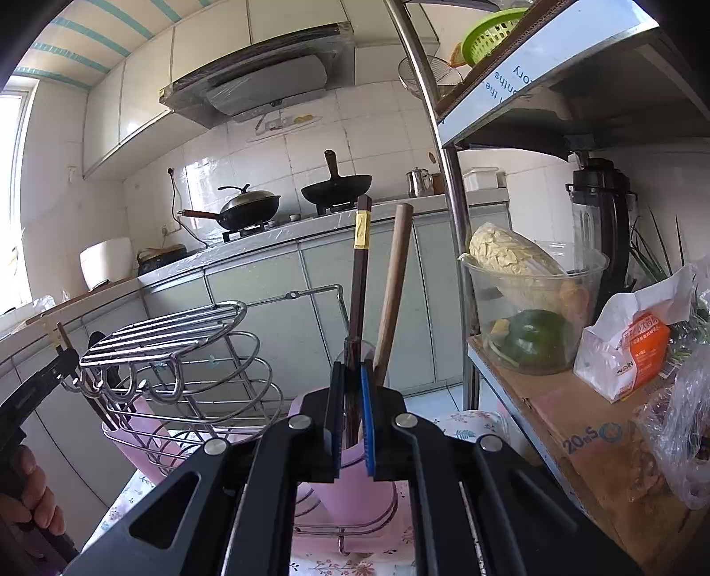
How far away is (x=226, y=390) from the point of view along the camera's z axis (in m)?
1.082

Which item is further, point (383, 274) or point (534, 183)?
point (383, 274)

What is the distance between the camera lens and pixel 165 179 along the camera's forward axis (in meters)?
1.317

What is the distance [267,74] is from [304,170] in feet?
1.893

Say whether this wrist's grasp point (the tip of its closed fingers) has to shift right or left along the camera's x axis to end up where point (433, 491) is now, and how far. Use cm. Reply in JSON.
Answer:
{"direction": "right", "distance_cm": 1.7}

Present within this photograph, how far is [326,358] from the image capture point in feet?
3.351

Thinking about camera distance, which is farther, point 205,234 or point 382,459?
point 205,234

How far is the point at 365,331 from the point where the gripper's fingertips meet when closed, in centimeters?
86.2

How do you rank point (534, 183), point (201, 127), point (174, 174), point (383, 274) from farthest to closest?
1. point (174, 174)
2. point (201, 127)
3. point (383, 274)
4. point (534, 183)

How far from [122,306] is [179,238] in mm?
746

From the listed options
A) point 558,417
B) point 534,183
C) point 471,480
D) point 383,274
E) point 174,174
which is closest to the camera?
point 471,480

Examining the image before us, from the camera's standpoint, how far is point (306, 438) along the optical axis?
0.244ft

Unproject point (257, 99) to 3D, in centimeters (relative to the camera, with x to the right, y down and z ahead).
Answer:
(-51.0, -107.9, 110.0)

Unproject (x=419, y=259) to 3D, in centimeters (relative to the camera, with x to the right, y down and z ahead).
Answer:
(22.6, -14.3, 90.9)

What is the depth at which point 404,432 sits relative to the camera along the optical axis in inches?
2.92

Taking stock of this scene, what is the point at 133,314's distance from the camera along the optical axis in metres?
0.884

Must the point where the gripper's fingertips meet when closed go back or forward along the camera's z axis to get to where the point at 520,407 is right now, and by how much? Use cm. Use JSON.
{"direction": "forward", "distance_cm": 15.1}

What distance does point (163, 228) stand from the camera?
140.2cm

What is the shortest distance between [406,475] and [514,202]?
100.7cm

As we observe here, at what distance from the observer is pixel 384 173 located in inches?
52.57

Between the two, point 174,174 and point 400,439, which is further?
point 174,174

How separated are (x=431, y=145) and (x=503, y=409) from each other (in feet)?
4.563

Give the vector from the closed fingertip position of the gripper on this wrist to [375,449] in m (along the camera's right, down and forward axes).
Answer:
(0.005, 0.006, -0.058)

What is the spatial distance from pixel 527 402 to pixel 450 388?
0.864 metres

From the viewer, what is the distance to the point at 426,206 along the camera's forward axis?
854mm

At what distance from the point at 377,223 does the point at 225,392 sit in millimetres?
954

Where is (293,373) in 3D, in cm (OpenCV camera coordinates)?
(-23.9, 28.7, 104.5)
